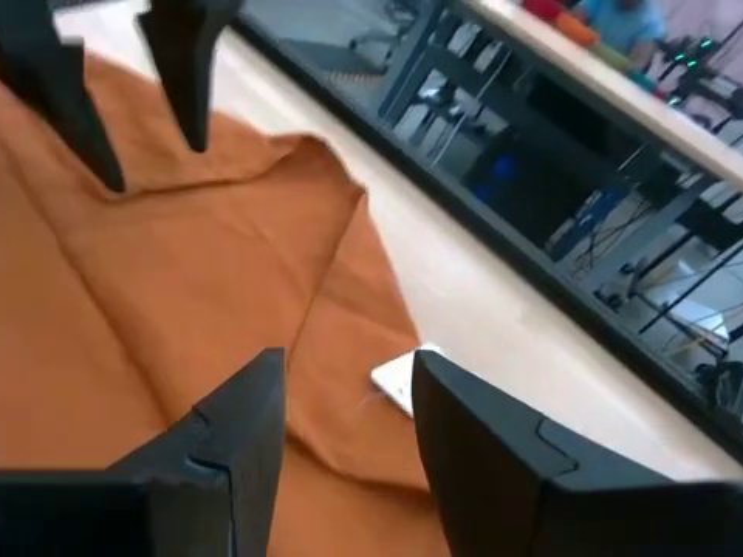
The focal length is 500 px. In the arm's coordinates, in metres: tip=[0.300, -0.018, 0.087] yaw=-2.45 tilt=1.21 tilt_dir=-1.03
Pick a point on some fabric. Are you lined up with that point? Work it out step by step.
Fabric: at (41, 308)
Where the gripper would land if it went straight down: (226, 538)
Error right in the image: about -0.090 m
Error up in the image: about 0.075 m
Image right, in the arm's axes = (cos(yaw), sin(yaw)) = (cos(-2.45), sin(-2.45)) = (-0.770, -0.638)
Image up, in the arm's axes = (-sin(yaw), cos(yaw)) = (0.638, -0.770)
Move = error right * image right + error up * image up = -0.090 * (-0.770, -0.638) + 0.075 * (0.638, -0.770) = (0.117, 0.000) m
Goal = tip + move = (0.300, -0.018) + (0.117, 0.000) = (0.417, -0.018) m
Distance to move = sqrt(0.117^2 + 0.000^2) = 0.117 m
Lined up (within 0.02 m)? 0.117 >= 0.02, so no
